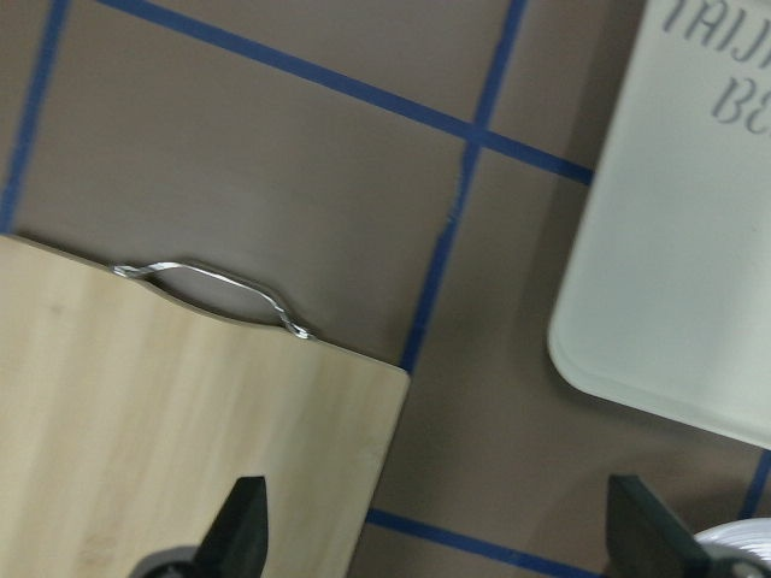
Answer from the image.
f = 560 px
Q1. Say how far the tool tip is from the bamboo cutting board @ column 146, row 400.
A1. about 9.7 in

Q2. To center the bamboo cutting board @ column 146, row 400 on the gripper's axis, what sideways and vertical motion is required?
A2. 6.4 in to the left; 1.2 in down

